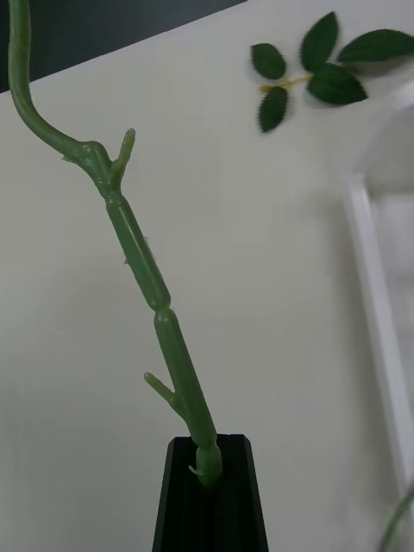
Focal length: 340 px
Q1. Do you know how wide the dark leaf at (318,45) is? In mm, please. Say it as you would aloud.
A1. thirty millimetres

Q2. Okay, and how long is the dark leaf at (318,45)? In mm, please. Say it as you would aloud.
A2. fifty-nine millimetres

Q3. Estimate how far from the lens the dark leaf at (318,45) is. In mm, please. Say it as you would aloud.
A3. three hundred thirty millimetres

